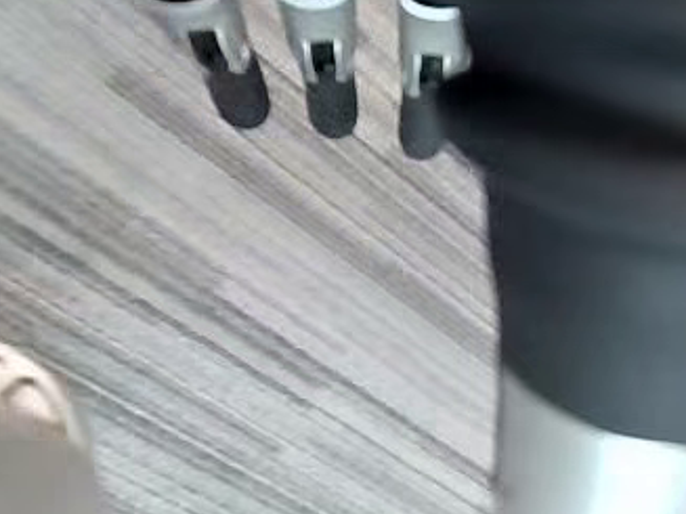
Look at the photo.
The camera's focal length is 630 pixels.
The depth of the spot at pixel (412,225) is 0.625 m.
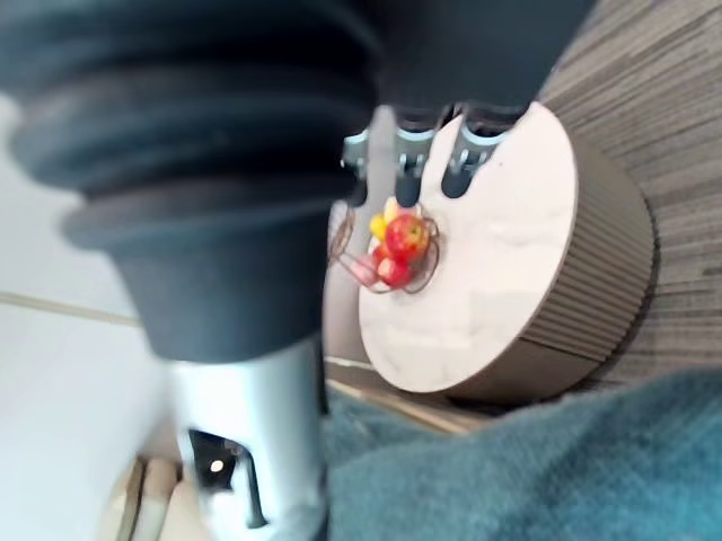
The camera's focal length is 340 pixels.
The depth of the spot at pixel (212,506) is 0.061 m.
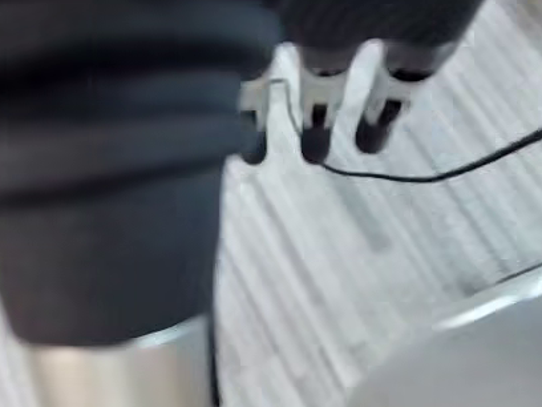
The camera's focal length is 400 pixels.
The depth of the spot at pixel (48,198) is 0.072 m.
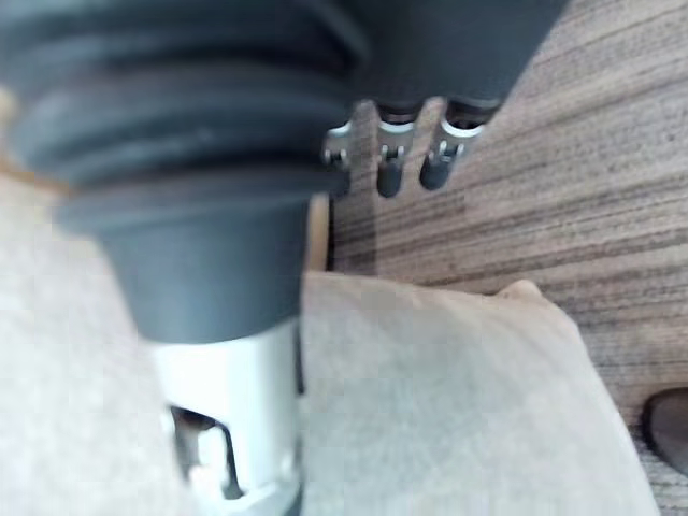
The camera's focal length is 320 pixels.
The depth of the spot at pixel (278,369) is 0.070 m.
